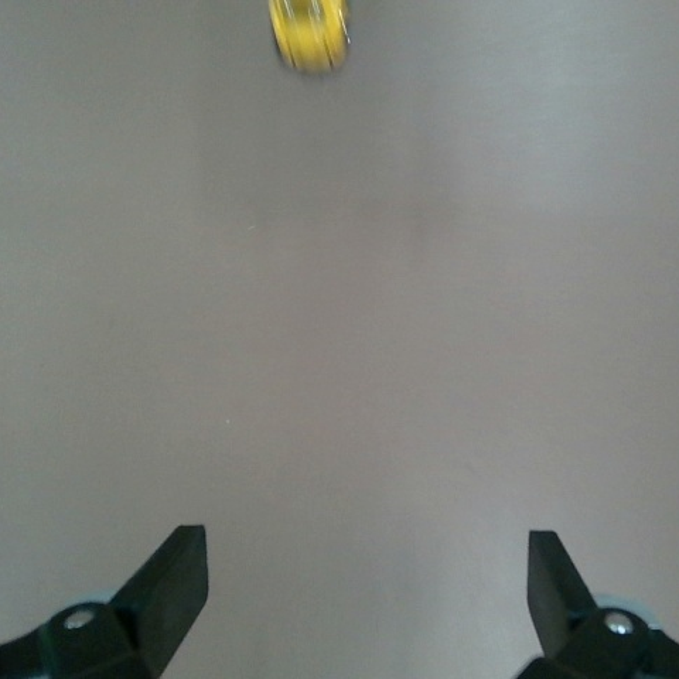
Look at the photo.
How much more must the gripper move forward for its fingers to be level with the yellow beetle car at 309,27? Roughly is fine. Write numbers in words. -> twenty centimetres
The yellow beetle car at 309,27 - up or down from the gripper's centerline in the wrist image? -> up
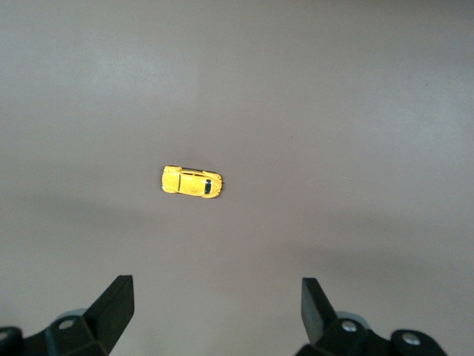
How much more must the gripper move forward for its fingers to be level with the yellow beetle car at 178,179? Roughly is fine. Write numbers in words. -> thirty-three centimetres
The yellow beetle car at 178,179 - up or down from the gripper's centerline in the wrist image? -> up
